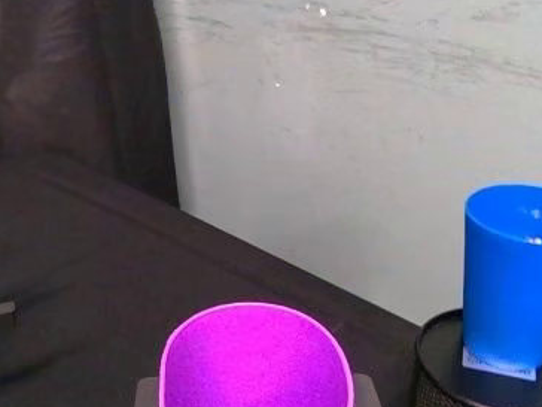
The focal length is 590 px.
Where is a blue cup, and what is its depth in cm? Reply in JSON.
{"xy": [526, 263], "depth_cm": 26.4}
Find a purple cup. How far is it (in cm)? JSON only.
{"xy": [258, 392], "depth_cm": 17.2}
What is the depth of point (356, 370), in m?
0.441
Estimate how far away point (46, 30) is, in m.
0.846
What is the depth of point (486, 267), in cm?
28.0
